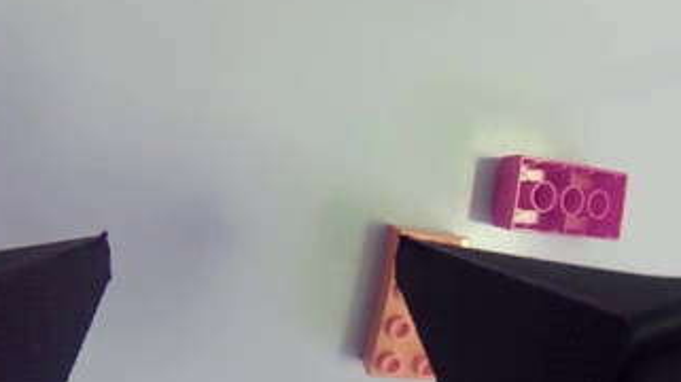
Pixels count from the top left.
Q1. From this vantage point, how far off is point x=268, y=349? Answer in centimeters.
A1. 20.5 cm, roughly.

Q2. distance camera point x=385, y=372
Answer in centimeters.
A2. It's 18.9 cm away.

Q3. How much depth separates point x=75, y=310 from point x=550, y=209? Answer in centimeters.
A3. Roughly 10.9 cm farther from the camera.

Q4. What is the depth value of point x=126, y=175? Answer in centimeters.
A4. About 19.4 cm from the camera.

